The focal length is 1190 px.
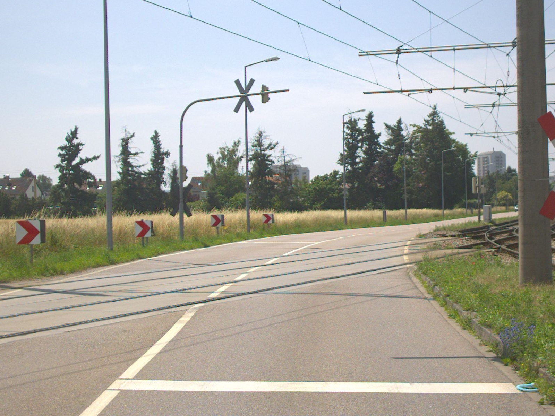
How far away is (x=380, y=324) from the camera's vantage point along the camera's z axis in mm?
14117

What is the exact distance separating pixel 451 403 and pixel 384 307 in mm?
7321

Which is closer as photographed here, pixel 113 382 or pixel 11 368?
pixel 113 382

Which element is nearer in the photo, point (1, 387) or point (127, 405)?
point (127, 405)

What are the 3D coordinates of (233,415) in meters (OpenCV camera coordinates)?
(-0.31, 1.45, 8.38)

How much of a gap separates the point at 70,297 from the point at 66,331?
546cm

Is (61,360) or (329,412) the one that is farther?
(61,360)

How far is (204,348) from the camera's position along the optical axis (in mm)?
11890

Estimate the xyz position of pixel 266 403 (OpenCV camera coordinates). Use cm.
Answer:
(-8, 143, 876)

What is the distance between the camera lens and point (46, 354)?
11.3 meters

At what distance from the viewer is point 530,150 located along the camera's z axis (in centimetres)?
1700

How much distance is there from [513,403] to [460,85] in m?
36.8

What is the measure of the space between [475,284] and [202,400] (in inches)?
380

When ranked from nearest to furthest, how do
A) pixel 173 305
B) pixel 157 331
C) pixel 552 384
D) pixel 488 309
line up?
pixel 552 384 < pixel 157 331 < pixel 488 309 < pixel 173 305

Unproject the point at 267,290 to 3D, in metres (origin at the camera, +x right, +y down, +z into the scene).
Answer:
(-0.15, 1.34, 19.51)

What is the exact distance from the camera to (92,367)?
34.5ft

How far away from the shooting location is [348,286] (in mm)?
19682

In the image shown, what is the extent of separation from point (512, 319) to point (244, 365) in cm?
330

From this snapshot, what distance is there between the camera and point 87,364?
10.7 meters

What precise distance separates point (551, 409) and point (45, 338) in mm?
5932

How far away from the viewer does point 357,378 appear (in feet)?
32.9

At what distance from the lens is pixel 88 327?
13.5 metres

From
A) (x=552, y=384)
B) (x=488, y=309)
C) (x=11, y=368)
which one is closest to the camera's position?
(x=552, y=384)
